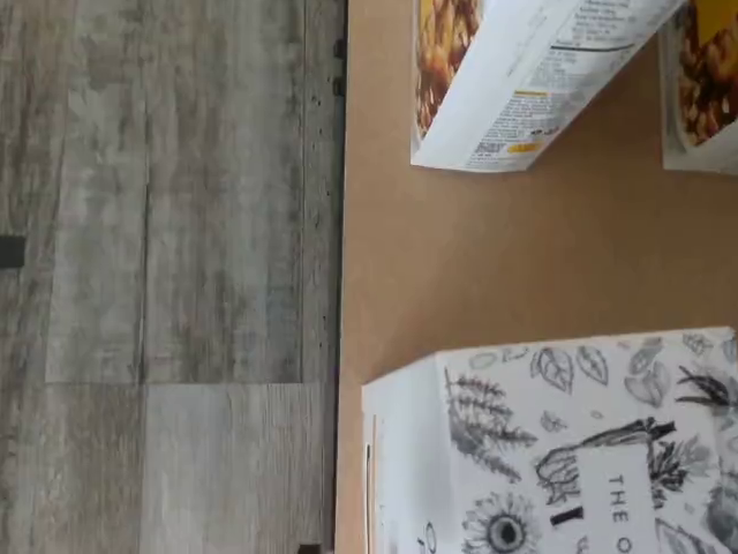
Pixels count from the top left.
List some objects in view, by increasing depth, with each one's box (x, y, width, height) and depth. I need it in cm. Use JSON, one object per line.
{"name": "white floral print box", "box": [363, 329, 375, 225], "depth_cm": 13.7}
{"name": "white food box", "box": [411, 0, 269, 172], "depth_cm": 24.8}
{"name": "white food box", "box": [660, 0, 78, 174], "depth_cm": 31.8}

